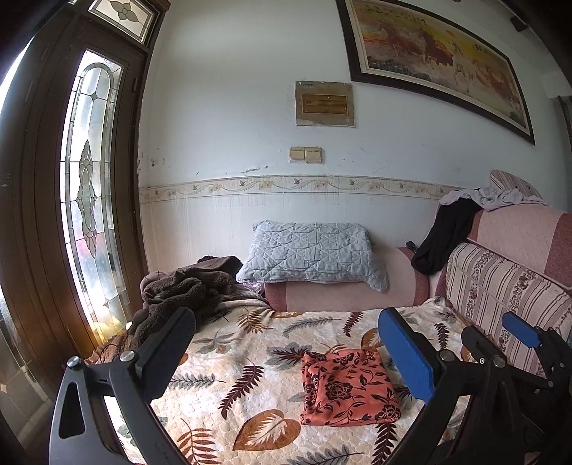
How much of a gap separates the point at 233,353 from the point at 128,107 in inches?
57.47

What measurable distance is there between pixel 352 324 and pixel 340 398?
421mm

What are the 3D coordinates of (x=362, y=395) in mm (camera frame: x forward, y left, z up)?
(413, -186, -359)

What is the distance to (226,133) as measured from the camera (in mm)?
1108

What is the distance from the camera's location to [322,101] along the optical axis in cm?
102.0

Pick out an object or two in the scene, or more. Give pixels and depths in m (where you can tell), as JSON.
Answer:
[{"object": "grey quilted pillow", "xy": [311, 254], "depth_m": 0.911}, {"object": "leaf-patterned bedspread", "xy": [222, 376], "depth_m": 0.529}, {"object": "brown fleece garment", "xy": [178, 297], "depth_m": 0.736}, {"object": "striped cushion", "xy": [507, 297]}, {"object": "glazed door", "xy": [93, 186]}]

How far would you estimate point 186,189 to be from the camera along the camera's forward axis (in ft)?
3.950

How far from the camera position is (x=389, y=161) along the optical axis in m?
1.073

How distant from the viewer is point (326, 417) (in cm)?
35.5

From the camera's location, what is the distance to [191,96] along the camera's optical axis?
3.430 feet

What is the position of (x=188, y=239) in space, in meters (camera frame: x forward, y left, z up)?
(1.282, 0.607, 0.043)

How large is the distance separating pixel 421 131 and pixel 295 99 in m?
0.778

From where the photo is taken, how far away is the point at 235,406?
430 mm

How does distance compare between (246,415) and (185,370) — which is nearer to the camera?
(246,415)

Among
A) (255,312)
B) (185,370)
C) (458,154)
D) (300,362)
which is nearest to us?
(185,370)

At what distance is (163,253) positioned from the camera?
132.5cm

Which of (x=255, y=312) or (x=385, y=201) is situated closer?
(x=255, y=312)

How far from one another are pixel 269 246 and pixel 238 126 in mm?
717
